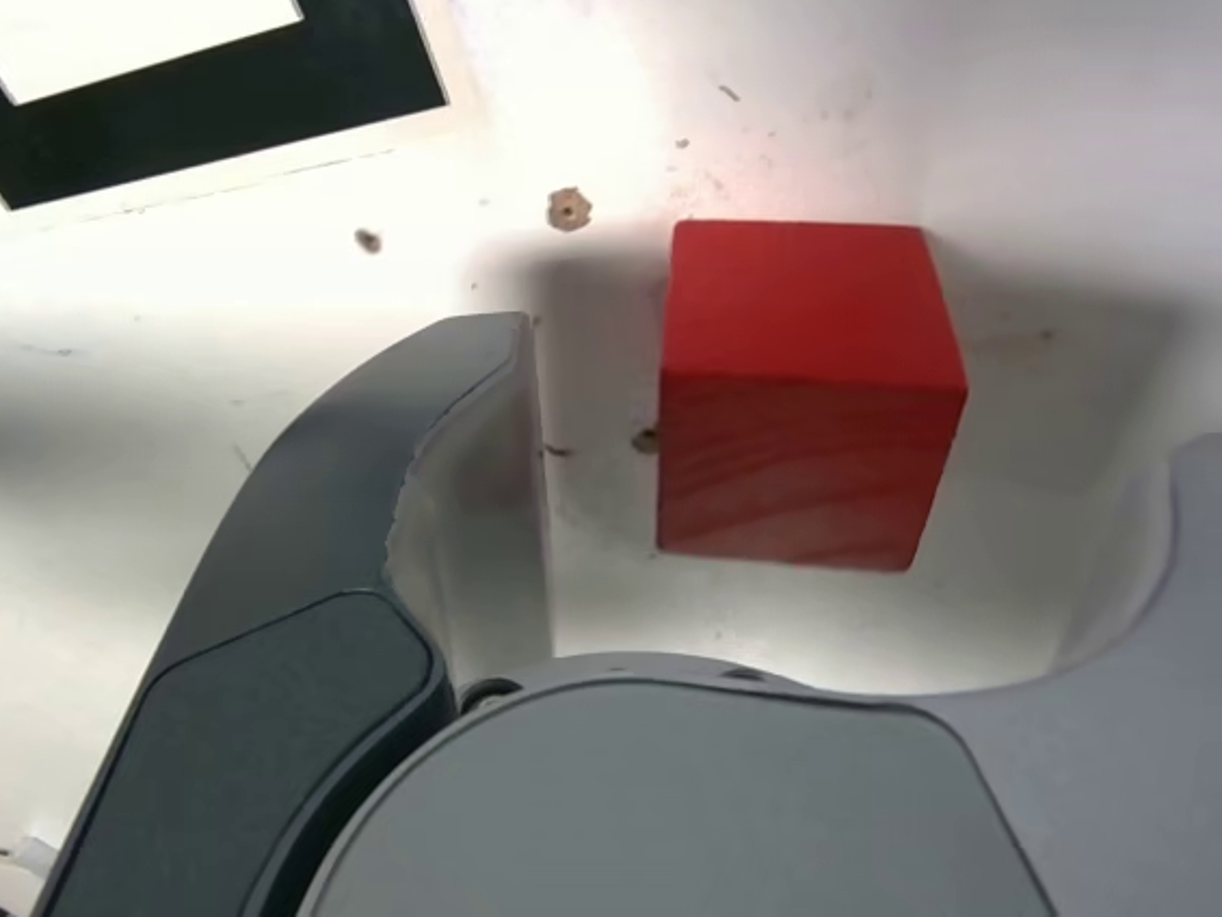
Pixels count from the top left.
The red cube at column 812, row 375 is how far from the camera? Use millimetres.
Its depth is about 110 millimetres.
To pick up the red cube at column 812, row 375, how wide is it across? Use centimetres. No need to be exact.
Roughly 4 centimetres.
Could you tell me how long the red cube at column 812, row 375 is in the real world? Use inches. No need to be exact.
Approximately 2 inches.
